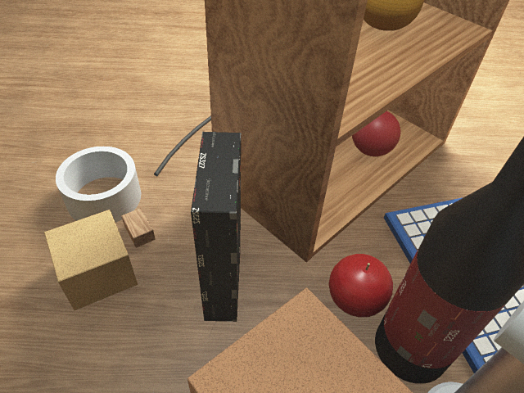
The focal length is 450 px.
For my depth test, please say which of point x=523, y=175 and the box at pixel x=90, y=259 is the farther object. the box at pixel x=90, y=259
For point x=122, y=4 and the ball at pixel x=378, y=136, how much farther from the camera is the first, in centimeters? approx. 35.0 cm
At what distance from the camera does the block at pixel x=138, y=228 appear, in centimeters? approx. 53.5 cm
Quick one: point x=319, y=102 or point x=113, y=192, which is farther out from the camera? point x=113, y=192
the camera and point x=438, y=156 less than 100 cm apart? yes
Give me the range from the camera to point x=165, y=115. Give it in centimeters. approx. 71.0 cm
